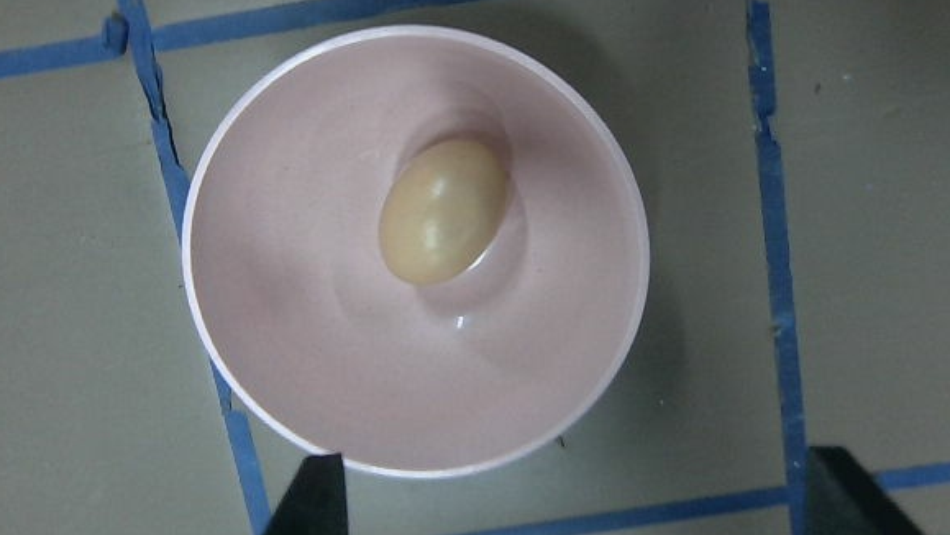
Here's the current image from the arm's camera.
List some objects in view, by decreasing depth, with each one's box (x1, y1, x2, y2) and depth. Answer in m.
pink bowl: [182, 26, 650, 476]; 0.286 m
brown egg: [379, 139, 509, 286]; 0.276 m

